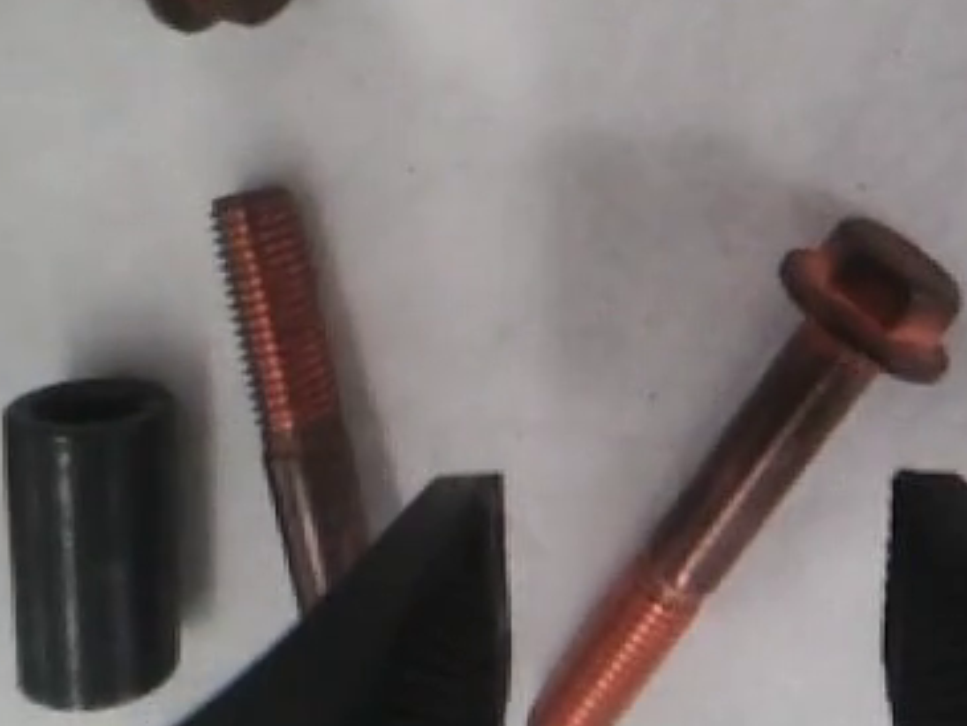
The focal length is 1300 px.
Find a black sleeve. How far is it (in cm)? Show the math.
Location: (99, 547)
Opposite edges: (87, 380), (105, 708)
Size in pixels = √((105 − 87)² + (708 − 380)²) = 328 px
Physical size ≈ 3.7 cm
Distance from the camera = focal length × physical size / size in pixels = 1300 × 3.7 / 328 = 14.7 cm
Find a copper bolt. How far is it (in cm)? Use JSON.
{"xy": [759, 451], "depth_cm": 14.1}
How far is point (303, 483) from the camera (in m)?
0.15
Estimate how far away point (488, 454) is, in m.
0.16
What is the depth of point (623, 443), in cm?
15.5
